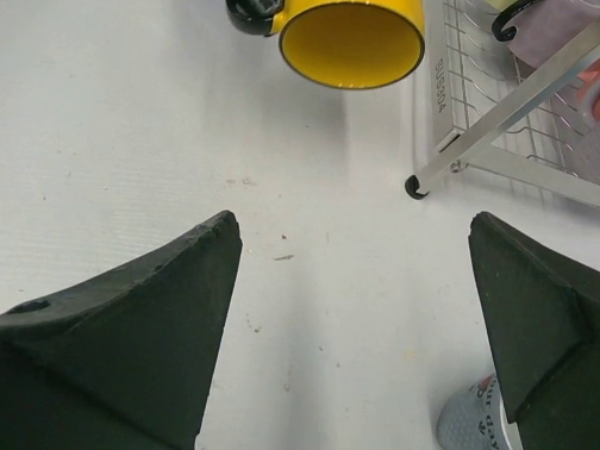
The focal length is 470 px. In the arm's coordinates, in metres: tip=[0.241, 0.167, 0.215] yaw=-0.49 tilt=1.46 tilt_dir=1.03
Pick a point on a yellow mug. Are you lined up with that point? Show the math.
Yellow mug: at (349, 23)
Where the gripper would land if lowered straight down: (235, 345)
Offset right in the image ≈ 0.024 m
Offset up in the image ≈ 0.182 m
Image right, in the arm's axes = (cos(yaw), sin(yaw)) = (cos(-0.49), sin(-0.49)) = (0.882, -0.471)
Image up, in the arm's axes = (-sin(yaw), cos(yaw)) = (0.471, 0.882)
Move = offset right · image right + offset up · image up = 0.024 · (0.882, -0.471) + 0.182 · (0.471, 0.882) = (0.107, 0.149) m
Target = tip + move = (0.241, 0.167) + (0.107, 0.149) = (0.348, 0.316) m
Length of the move = √(0.107² + 0.149²) = 0.183 m
Lined up (within 0.02 m)? 0.183 ≥ 0.02, so no
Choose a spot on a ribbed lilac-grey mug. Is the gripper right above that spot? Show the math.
Ribbed lilac-grey mug: at (566, 4)
Where the gripper would land if lowered straight down: (235, 345)
Offset right in the image ≈ 0.269 m
Offset up in the image ≈ 0.337 m
Image right, in the arm's axes = (cos(yaw), sin(yaw)) = (cos(-0.49), sin(-0.49)) = (0.882, -0.471)
Image up, in the arm's axes = (-sin(yaw), cos(yaw)) = (0.471, 0.882)
Move = offset right · image right + offset up · image up = 0.269 · (0.882, -0.471) + 0.337 · (0.471, 0.882) = (0.396, 0.171) m
Target = tip + move = (0.241, 0.167) + (0.396, 0.171) = (0.637, 0.338) m
Length of the move = √(0.396² + 0.171²) = 0.431 m
Lined up (within 0.02 m)? 0.431 ≥ 0.02, so no
